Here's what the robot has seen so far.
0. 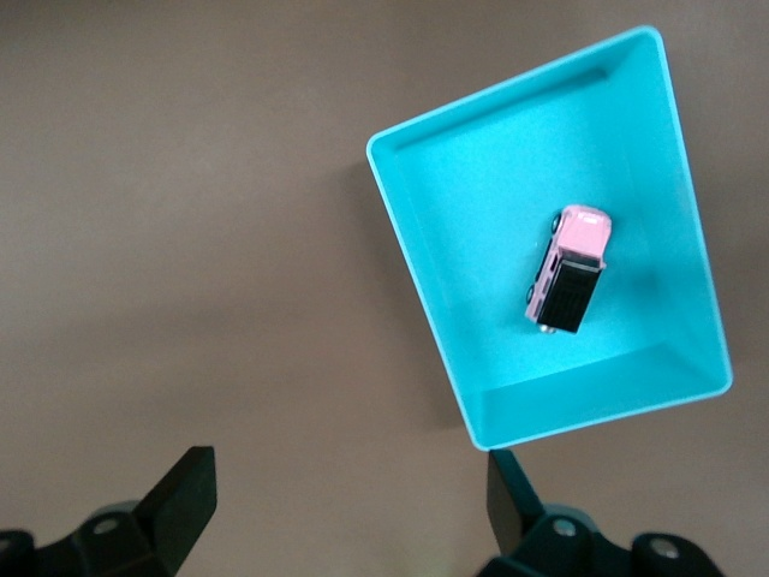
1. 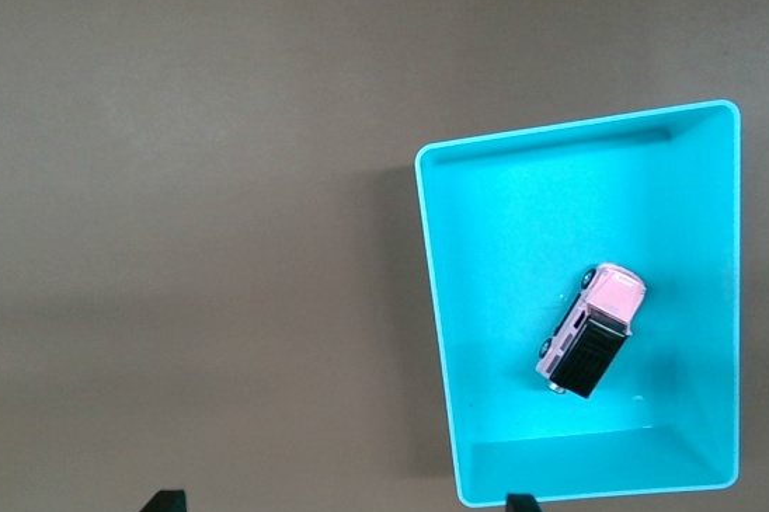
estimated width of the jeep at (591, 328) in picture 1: 5.8 centimeters
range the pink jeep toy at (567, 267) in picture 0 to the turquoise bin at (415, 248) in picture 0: 14.8 centimeters
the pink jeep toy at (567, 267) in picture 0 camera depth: 44.7 centimeters
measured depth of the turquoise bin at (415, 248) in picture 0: 46.5 centimeters
